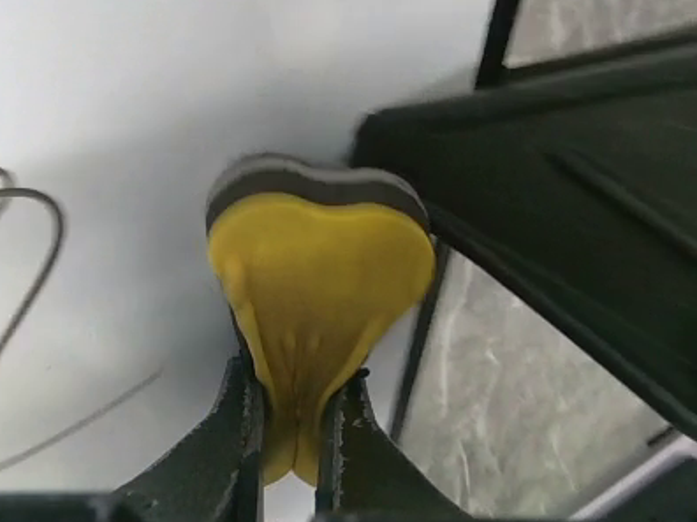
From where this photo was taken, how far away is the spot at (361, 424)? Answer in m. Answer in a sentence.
Its depth is about 0.110 m.
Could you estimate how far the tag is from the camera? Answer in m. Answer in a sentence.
I can't see the tag here.
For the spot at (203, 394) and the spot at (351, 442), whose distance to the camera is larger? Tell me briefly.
The spot at (203, 394), by depth.
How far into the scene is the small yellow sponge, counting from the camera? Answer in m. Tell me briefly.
Around 0.111 m.
